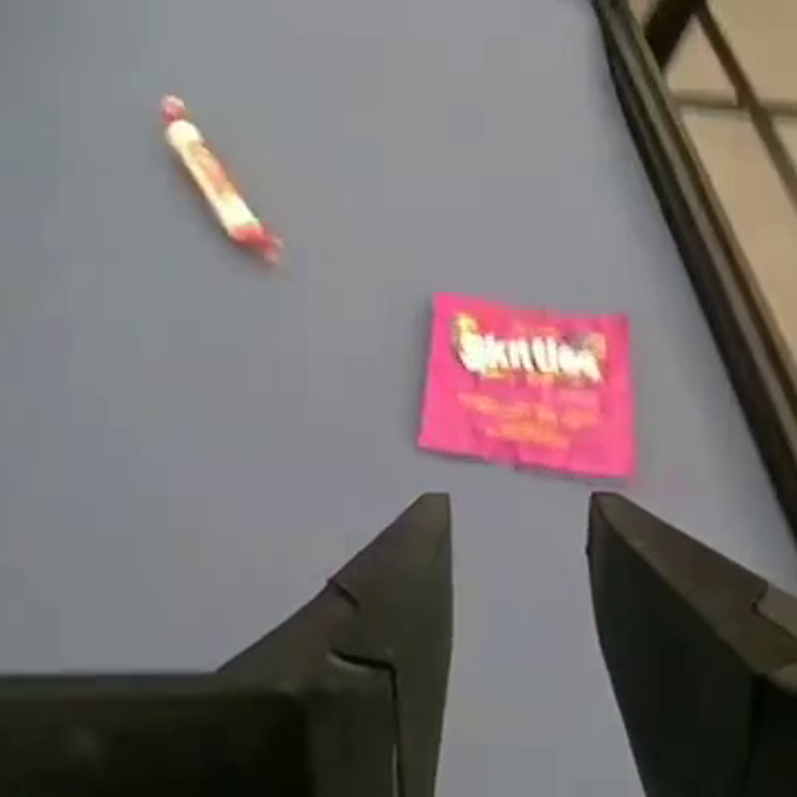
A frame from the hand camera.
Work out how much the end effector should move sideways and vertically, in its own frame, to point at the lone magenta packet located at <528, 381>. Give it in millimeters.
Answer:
19mm to the right and 37mm down.
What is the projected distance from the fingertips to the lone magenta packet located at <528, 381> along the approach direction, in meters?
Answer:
Approximately 0.174m.
